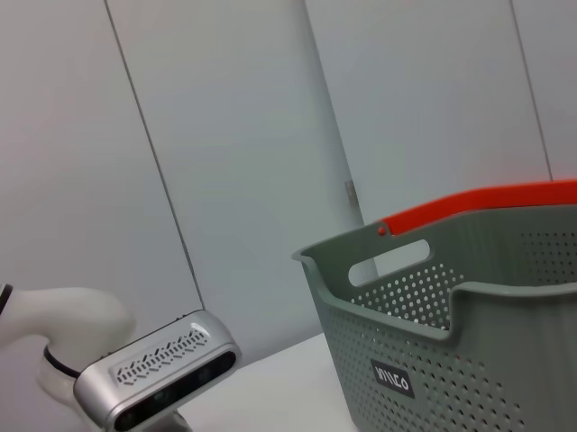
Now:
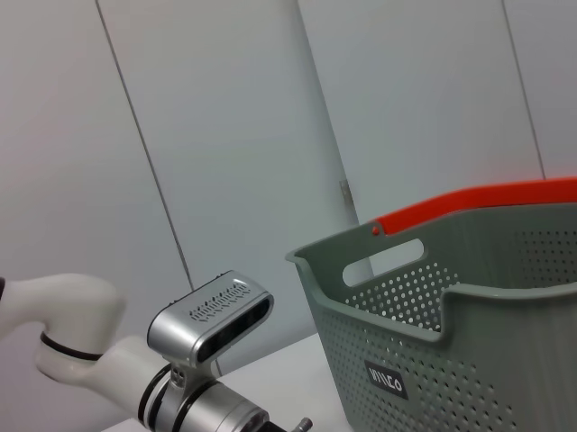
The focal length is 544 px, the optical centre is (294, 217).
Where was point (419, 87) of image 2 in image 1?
[426, 88]
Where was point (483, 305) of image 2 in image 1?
[493, 303]
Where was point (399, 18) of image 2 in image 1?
[407, 19]
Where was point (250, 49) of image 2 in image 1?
[257, 49]
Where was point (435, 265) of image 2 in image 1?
[441, 265]
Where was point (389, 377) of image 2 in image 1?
[395, 376]
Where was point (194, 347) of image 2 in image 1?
moved
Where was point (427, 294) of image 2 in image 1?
[433, 295]
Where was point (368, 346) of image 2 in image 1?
[374, 344]
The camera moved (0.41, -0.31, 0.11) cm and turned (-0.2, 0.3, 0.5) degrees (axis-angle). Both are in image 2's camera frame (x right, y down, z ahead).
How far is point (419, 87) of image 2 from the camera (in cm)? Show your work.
Same point in image 1: (426, 88)
Lens distortion: small
Corrected for the turn = (426, 88) rotated by (0.2, -0.3, -0.5) degrees = (422, 85)
Parallax in x = 422 − 419 = 3 px, too small to triangulate
Depth by eye ≈ 71.0 cm
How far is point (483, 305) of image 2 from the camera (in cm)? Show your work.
Same point in image 1: (493, 303)
Lens distortion: small
Corrected for the turn = (493, 303) rotated by (0.2, -0.3, -0.5) degrees = (490, 299)
Parallax in x = 490 − 483 = 7 px, too small to triangulate
Depth by eye ≈ 30.1 cm
